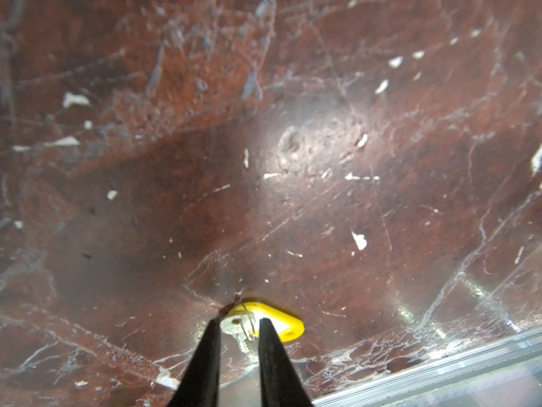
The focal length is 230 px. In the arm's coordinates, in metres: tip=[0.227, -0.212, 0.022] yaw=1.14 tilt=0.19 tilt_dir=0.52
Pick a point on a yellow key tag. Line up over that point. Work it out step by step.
Yellow key tag: at (290, 327)
Spot straight below the gripper: (232, 298)
Gap right in the image ≈ 0.031 m
Gap up in the image ≈ -0.027 m
Image right, in the arm's axes = (cos(yaw), sin(yaw)) = (cos(1.14), sin(1.14)) = (0.418, 0.909)
Image up, in the arm's axes = (-sin(yaw), cos(yaw)) = (-0.909, 0.418)
Move = gap right · image right + gap up · image up = 0.031 · (0.418, 0.909) + (-0.027) · (-0.909, 0.418) = (0.038, 0.017) m
New position = tip + move = (0.227, -0.212) + (0.038, 0.017) = (0.265, -0.195) m
Distance to move = √(0.038² + 0.017²) = 0.042 m
Lined up already (within 0.02 m)? 0.042 ≥ 0.02, so no
